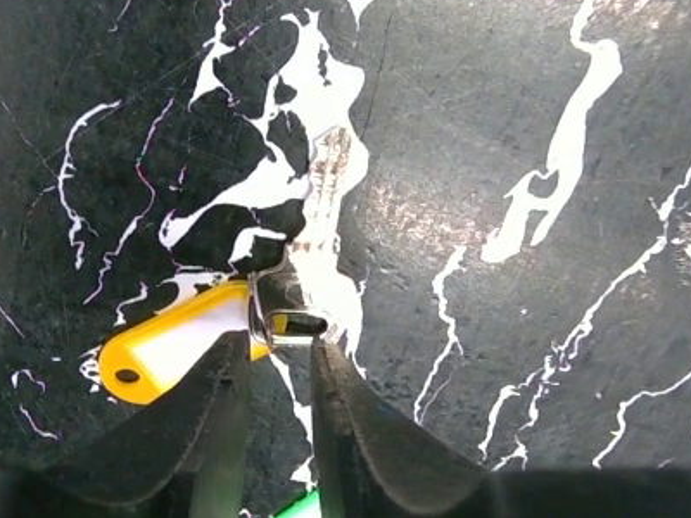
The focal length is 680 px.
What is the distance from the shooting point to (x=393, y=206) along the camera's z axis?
0.15 m

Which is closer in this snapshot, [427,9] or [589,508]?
[589,508]

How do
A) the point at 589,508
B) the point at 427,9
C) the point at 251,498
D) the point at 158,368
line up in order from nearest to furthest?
the point at 589,508, the point at 427,9, the point at 158,368, the point at 251,498

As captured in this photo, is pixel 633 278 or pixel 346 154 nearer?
pixel 346 154

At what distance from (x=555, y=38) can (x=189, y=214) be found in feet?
0.28

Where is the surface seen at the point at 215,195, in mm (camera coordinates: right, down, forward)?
(-29, -14, 146)

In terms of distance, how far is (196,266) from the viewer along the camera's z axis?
0.503 feet

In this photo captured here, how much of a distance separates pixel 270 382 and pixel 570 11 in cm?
10.7

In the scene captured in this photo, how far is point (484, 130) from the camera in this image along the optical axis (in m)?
0.15

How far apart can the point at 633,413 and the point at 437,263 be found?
7.4cm

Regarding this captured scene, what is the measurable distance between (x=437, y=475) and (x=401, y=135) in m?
0.09

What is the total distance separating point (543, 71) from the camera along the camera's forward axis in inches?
5.60

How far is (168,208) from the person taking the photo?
0.15 metres

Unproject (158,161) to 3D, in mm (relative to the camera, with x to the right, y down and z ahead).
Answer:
(-40, -21, 141)

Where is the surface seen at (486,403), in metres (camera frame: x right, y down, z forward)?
(0.037, 0.038, 0.181)

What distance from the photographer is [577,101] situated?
146mm

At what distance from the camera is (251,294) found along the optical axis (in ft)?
0.51

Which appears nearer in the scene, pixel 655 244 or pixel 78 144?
pixel 78 144

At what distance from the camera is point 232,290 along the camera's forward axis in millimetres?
155

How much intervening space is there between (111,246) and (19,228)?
20mm

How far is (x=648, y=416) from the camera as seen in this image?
0.19m

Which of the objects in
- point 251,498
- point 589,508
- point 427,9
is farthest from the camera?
point 251,498

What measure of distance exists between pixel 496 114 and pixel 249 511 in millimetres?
126
